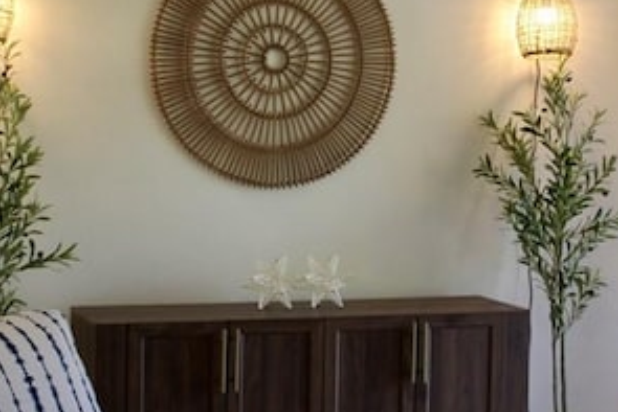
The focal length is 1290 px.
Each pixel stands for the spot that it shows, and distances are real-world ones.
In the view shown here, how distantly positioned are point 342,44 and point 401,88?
0.27m

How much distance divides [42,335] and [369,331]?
5.18 ft

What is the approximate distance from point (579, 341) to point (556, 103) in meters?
0.96

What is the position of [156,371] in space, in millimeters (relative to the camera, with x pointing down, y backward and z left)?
(508, -3979, 470)

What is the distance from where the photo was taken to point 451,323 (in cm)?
429

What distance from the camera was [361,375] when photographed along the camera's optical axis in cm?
419

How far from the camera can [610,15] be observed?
493cm

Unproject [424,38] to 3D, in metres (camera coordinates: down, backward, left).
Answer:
(-0.61, -4.69, -0.42)

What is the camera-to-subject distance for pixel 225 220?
450cm

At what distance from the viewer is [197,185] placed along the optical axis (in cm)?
446

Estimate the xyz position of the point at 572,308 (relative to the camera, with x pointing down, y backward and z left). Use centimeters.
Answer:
(38, -487, -99)

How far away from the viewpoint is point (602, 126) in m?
4.94

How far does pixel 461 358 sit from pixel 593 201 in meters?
1.02

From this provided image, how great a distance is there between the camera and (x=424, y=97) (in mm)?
4704

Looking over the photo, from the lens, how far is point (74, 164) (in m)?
4.31

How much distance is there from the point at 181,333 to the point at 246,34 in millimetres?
1113

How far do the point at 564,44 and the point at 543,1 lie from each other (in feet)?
0.58

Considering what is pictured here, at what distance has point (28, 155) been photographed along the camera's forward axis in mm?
4061
